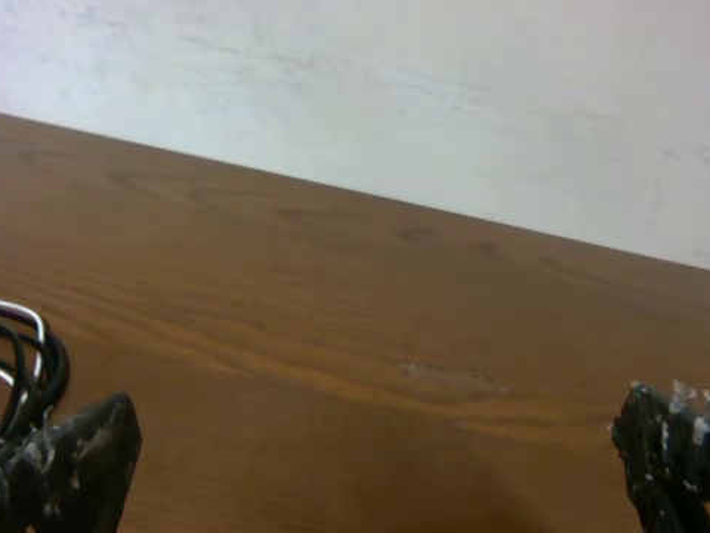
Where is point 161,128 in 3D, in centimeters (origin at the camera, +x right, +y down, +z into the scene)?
(-24.8, -17.8, 62.3)

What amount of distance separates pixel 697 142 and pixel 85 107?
29.37 inches

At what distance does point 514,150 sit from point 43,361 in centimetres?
50.5

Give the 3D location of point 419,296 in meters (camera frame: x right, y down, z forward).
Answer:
(0.059, 0.028, 0.437)

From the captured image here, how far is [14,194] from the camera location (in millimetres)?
469

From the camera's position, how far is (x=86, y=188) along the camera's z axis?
1.653 feet

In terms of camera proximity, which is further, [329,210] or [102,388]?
[329,210]

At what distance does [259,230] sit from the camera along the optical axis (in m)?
0.488

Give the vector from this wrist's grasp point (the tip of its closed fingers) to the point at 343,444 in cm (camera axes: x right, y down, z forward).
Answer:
(-0.9, 7.3, 19.5)

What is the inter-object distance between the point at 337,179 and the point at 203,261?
0.806 ft

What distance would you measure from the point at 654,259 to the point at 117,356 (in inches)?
23.61

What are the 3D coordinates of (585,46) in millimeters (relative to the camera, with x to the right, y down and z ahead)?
(246, -234, 500)

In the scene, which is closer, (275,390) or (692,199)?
(275,390)

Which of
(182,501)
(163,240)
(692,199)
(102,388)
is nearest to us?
(182,501)

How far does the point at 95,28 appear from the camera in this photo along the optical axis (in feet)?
1.884

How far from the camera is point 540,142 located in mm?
556

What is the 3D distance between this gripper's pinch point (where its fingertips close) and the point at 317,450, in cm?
20.5

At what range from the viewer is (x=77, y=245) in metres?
0.418

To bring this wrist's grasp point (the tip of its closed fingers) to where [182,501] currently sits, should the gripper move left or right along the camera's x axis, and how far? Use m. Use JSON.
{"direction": "left", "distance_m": 0.090}

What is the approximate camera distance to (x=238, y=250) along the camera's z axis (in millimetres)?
450

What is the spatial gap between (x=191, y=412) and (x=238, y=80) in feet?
1.387

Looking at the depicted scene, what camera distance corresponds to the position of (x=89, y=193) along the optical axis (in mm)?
496

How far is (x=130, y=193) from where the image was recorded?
1.676 ft

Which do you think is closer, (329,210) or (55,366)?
(55,366)

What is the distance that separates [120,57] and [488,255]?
1.639 feet

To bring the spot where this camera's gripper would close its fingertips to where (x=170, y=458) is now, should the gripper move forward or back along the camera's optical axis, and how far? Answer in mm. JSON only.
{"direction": "forward", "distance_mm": 171}

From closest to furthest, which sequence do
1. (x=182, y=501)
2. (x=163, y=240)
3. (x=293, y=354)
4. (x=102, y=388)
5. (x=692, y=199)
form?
(x=182, y=501)
(x=102, y=388)
(x=293, y=354)
(x=163, y=240)
(x=692, y=199)
